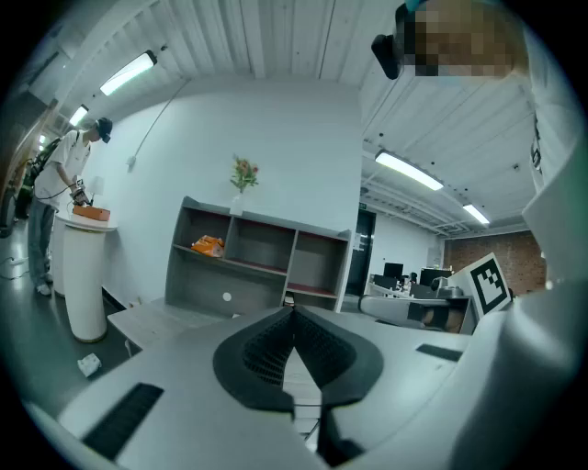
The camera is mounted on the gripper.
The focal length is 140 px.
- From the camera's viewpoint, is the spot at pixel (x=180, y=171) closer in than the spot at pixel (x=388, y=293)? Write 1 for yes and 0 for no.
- 1
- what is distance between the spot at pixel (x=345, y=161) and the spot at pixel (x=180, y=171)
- 1175 mm
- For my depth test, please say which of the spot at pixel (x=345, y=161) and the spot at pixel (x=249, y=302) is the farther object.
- the spot at pixel (x=345, y=161)
